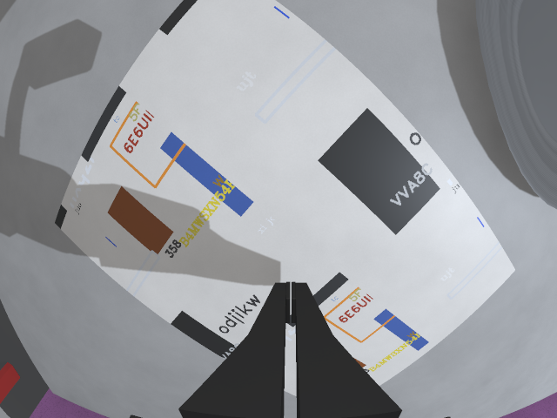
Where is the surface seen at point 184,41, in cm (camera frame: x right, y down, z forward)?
(-5.3, -9.2, 13.2)

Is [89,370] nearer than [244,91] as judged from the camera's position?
No

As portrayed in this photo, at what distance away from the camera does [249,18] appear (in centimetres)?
12.7

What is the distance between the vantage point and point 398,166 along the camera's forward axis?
148 mm

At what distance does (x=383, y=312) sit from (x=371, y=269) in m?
0.039

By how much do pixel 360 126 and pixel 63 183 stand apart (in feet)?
0.656

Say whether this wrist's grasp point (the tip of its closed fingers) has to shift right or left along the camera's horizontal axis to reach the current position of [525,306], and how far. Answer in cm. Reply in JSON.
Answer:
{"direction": "right", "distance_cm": 21.8}

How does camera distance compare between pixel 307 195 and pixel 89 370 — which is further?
pixel 89 370

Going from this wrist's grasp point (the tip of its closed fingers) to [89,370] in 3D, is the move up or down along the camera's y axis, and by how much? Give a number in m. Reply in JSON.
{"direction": "down", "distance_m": 0.127}

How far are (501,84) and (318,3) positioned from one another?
112mm

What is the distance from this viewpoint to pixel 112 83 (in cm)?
14.0

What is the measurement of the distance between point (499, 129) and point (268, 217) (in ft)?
0.518

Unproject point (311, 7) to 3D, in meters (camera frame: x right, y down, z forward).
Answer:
(0.016, -0.107, 0.123)

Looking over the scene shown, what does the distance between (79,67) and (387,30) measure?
0.189m

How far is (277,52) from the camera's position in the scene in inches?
5.22

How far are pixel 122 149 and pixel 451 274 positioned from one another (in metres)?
0.231

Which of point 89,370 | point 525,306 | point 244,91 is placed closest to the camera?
point 244,91

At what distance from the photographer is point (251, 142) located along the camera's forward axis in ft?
0.487

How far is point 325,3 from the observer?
0.401 ft

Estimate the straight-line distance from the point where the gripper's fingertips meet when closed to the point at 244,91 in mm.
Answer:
115

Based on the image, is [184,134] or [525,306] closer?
[184,134]

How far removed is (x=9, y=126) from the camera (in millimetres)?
149

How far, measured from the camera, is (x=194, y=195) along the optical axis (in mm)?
159

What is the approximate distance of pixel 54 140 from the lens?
15.2cm

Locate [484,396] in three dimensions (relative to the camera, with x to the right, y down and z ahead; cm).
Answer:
(24.5, 22.9, 22.3)

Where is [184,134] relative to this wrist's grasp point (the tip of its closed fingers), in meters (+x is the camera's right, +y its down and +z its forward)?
(-0.059, -0.090, -0.009)

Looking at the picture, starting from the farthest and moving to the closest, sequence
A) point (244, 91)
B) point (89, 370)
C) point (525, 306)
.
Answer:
point (89, 370)
point (525, 306)
point (244, 91)
